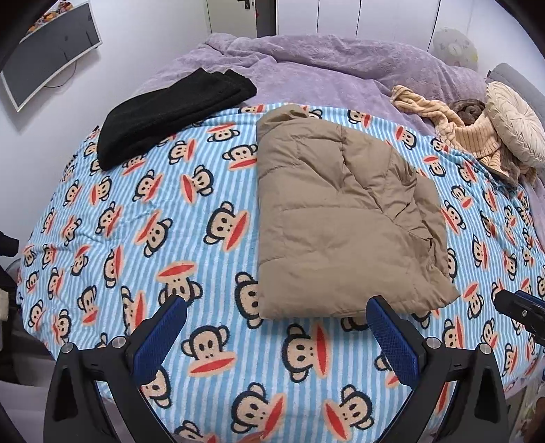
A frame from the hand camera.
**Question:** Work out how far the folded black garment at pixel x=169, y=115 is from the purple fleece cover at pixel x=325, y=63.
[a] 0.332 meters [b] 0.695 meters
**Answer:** b

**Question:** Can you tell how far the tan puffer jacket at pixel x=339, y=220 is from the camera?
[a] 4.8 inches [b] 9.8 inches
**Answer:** b

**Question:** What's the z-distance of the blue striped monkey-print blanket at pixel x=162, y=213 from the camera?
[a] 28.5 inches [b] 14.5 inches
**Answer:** b

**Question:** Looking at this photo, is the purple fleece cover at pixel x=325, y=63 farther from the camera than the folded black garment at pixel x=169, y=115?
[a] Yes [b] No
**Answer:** a

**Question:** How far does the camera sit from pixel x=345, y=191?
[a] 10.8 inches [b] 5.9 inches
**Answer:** a

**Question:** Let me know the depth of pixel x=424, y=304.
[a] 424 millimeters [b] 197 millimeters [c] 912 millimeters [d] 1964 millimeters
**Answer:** b

